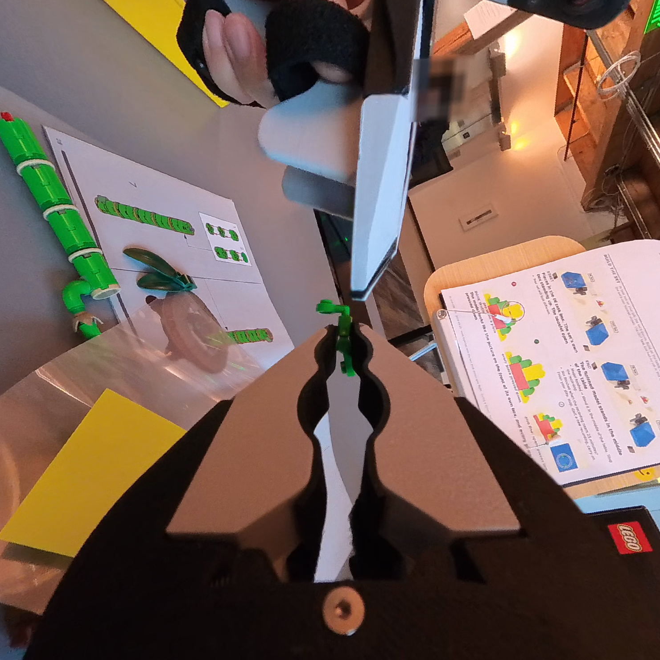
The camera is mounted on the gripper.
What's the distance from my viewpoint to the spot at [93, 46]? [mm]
Approximately 323 millimeters
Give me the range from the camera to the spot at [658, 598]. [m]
Approximately 0.259 meters
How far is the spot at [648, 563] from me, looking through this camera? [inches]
Approximately 10.8 inches
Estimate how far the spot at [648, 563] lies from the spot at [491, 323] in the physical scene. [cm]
Approximately 29.7 centimeters
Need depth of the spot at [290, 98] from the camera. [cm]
Approximately 14.9 centimeters
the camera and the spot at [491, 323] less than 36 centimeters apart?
Nope
